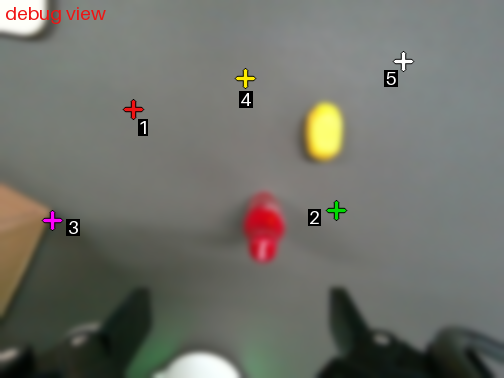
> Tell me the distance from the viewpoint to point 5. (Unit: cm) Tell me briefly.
The camera sees point 5 at a depth of 44.6 cm.
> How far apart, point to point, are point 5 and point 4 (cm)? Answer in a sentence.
Taking depth into account, point 5 and point 4 are 23.6 cm apart.
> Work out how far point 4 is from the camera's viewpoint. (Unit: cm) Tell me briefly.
The depth at point 4 is 45.3 cm.
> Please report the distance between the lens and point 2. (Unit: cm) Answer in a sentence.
In this image, the depth of point 2 is roughly 48.9 cm.
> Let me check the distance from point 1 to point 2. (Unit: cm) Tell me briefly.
The distance from point 1 to point 2 is 35.5 cm.
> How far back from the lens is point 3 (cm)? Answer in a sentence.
The estimated depth of point 3 from the camera is 49.9 cm.
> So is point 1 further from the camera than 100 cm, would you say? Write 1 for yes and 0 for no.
0
